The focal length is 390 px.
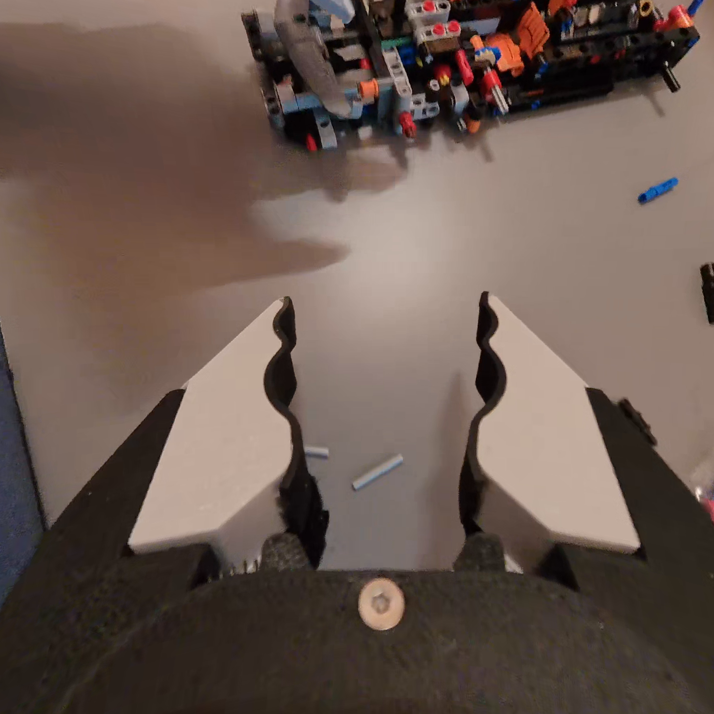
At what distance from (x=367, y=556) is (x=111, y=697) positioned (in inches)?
5.11

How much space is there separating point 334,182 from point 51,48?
178mm

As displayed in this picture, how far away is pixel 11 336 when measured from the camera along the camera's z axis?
18.6 cm

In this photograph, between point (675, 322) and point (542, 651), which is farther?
point (675, 322)

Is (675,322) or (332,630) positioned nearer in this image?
(332,630)

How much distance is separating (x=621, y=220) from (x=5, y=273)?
12.13 inches

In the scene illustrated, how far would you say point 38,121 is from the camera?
21.1 centimetres

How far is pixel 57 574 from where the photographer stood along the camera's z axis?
0.061 metres

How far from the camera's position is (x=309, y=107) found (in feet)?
0.650

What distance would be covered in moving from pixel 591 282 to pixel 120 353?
0.229 metres

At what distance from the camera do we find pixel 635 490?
6.6cm

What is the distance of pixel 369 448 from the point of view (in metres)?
0.174

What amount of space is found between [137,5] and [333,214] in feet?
0.593

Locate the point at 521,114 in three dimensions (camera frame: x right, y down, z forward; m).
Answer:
(0.097, -0.143, 0.212)

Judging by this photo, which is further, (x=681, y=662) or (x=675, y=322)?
(x=675, y=322)

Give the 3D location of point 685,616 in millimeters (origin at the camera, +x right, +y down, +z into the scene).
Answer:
(44, 35, 51)

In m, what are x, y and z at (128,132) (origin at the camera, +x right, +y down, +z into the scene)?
(-0.119, -0.120, 0.210)

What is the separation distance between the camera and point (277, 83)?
0.682 ft

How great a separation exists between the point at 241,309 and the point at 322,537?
0.107 meters

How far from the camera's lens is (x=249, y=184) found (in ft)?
0.667

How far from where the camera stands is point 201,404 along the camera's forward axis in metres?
0.088
